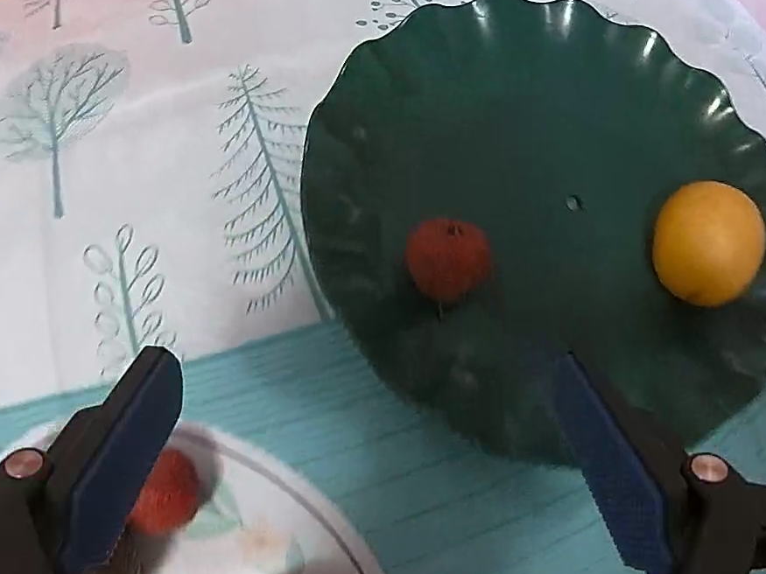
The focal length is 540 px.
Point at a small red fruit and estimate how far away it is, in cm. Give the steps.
Pixel: (448, 256)
Edge pixels: (414, 283), (480, 228)
Span in pixels = sqrt((480 - 414)**2 + (283 - 228)**2) = 86 px
True span ~ 3.3 cm
Depth = focal length * true span / span in pixels = 540 * 3.3 / 86 = 20.7 cm
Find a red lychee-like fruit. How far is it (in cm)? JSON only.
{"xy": [168, 491], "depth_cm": 15.6}
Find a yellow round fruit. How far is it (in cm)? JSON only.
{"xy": [709, 241], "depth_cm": 18.1}
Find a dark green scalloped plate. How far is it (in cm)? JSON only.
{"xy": [540, 110], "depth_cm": 25.6}
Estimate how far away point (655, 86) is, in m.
0.258
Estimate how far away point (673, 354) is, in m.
0.197
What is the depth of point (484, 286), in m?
0.212
